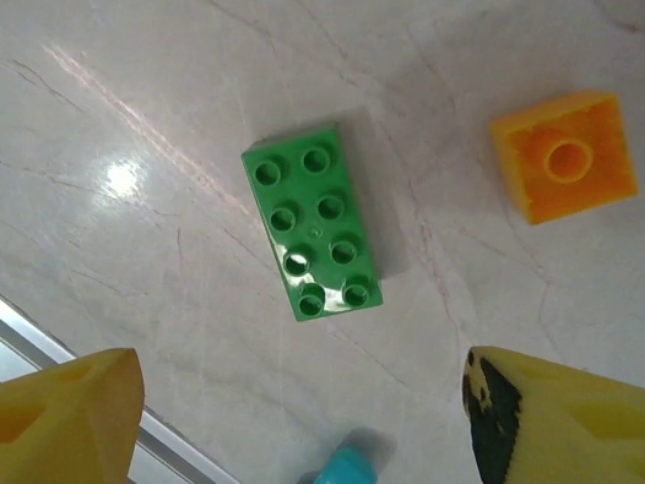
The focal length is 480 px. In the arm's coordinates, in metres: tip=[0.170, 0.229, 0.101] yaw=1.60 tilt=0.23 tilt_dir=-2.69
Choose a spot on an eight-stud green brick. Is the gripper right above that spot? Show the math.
Eight-stud green brick: pixel (312, 221)
Where the gripper would land: (320, 244)
Gap right in the picture ~ -0.003 m
Gap up in the picture ~ 0.008 m
Picture right, in the arm's axes = (cos(yaw), sin(yaw)) = (cos(1.60), sin(1.60)) = (-0.029, 1.000)
Picture up, in the arm's axes = (-sin(yaw), cos(yaw)) = (-1.000, -0.029)
Move = gap right * picture right + gap up * picture up = -0.003 * (-0.029, 1.000) + 0.008 * (-1.000, -0.029) = (-0.008, -0.003) m
New position = tip + move = (0.170, 0.229) + (-0.008, -0.003) = (0.162, 0.226) m
Distance to move = sqrt((-0.008)**2 + (-0.003)**2) = 0.009 m
Lined up (within 0.02 m)? 0.009 < 0.02, so yes
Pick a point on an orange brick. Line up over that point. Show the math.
Orange brick: pixel (562, 156)
Where the gripper would land: (320, 244)
Gap right in the picture ~ 0.074 m
Gap up in the picture ~ 0.030 m
Picture right, in the arm's axes = (cos(yaw), sin(yaw)) = (cos(1.60), sin(1.60)) = (-0.029, 1.000)
Picture up, in the arm's axes = (-sin(yaw), cos(yaw)) = (-1.000, -0.029)
Move = gap right * picture right + gap up * picture up = 0.074 * (-0.029, 1.000) + 0.030 * (-1.000, -0.029) = (-0.032, 0.073) m
New position = tip + move = (0.170, 0.229) + (-0.032, 0.073) = (0.138, 0.302) m
Distance to move = sqrt((-0.032)**2 + 0.073**2) = 0.080 m
Lined up before the move (within 0.02 m)? 0.080 >= 0.02, so no
